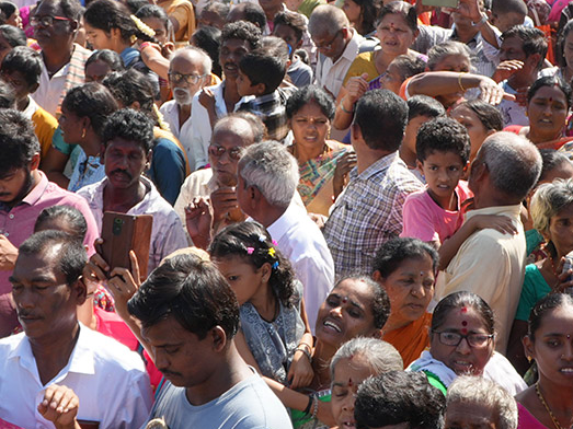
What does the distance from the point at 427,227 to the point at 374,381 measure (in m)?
1.73

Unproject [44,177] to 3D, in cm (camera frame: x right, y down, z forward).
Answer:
(-95, -14, 480)

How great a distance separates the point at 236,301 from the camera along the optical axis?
3.43m

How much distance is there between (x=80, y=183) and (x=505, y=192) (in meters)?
1.84

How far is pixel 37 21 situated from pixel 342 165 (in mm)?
1917

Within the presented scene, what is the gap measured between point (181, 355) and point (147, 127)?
161 cm

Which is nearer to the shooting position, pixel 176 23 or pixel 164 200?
pixel 164 200

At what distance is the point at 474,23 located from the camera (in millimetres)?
7601

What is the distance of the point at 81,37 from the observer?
7.15 m

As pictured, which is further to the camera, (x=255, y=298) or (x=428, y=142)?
(x=428, y=142)

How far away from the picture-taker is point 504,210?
4671 millimetres

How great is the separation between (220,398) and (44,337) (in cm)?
68

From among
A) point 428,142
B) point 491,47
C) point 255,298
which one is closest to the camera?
point 255,298

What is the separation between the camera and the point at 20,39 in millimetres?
6548

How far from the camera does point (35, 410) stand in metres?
3.71

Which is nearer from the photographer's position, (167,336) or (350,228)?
(167,336)

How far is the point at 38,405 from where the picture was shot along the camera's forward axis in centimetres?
334

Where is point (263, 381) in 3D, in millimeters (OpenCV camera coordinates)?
(-66, 458, 3470)

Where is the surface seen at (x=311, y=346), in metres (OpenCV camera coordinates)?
(0.08, 0.42, 4.04)

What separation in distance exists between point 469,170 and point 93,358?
2.24 metres

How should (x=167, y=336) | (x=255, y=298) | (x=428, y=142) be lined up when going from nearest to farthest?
(x=167, y=336), (x=255, y=298), (x=428, y=142)

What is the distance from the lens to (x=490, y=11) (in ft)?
26.2

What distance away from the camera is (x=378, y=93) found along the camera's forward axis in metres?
5.19
